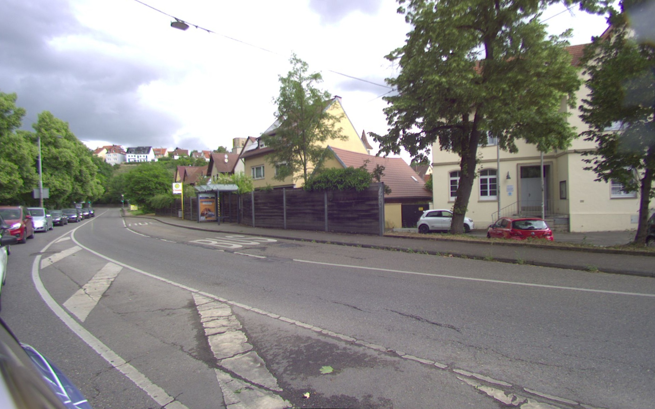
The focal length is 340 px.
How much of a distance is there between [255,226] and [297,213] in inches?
152

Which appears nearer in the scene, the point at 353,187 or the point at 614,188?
the point at 353,187

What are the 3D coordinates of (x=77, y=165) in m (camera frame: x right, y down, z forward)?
(-37.16, -5.66, 51.62)

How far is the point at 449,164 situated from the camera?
79.9ft

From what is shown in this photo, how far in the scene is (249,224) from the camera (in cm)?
2061

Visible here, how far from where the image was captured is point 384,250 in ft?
34.8

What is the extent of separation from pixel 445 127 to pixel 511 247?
22.0 ft

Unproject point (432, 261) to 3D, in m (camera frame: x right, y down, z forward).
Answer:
(2.76, 1.43, 8.54)

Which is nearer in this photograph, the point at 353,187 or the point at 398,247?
the point at 398,247

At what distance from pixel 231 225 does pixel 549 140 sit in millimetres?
18718

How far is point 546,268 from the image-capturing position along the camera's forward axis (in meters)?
7.28

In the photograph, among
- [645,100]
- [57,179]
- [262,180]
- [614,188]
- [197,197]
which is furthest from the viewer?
[57,179]

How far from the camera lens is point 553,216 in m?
20.0

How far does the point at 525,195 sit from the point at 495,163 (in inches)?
120

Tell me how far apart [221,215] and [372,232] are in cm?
1647

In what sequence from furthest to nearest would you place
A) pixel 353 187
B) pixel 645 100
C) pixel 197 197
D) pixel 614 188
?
pixel 197 197, pixel 614 188, pixel 353 187, pixel 645 100

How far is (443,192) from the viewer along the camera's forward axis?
80.8ft

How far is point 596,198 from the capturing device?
19.2 metres

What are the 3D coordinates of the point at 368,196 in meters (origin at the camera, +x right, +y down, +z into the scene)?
(1.85, -0.26, 13.66)

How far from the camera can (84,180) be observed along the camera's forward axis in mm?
59355

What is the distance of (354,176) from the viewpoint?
14092 mm

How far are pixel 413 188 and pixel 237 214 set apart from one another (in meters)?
18.6

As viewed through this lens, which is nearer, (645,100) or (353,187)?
(645,100)
